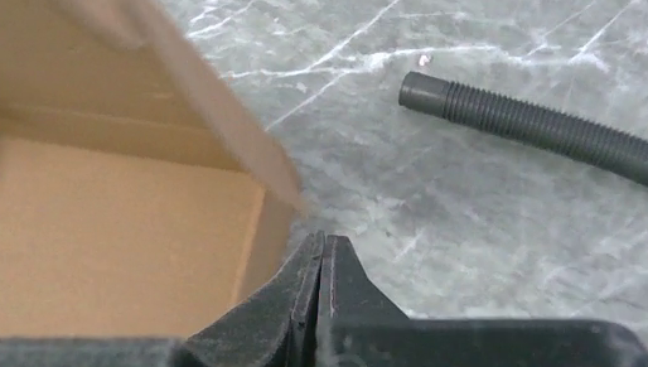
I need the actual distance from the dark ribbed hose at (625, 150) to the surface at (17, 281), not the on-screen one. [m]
0.392m
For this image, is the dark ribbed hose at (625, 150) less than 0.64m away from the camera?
yes
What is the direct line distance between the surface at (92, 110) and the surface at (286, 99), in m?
0.130m
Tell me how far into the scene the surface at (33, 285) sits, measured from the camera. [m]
0.369m
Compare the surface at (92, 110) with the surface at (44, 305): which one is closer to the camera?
the surface at (92, 110)
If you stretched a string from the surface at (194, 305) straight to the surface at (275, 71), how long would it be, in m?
0.169m
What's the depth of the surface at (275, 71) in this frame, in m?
0.391m
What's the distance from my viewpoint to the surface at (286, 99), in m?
0.381m
